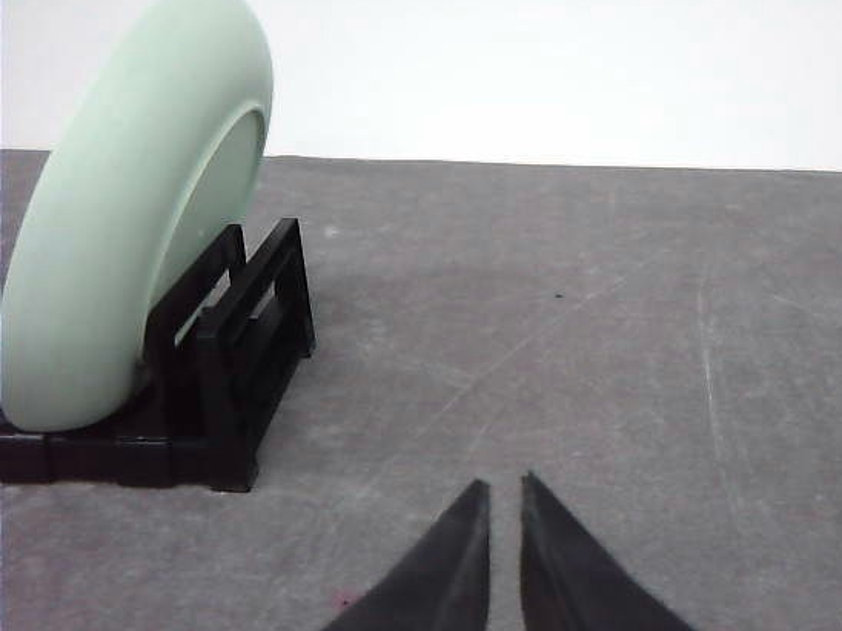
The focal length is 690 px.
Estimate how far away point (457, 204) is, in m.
0.598
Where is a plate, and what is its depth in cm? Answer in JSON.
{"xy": [148, 175], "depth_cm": 22.2}
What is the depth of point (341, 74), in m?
0.666
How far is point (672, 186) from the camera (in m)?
0.658
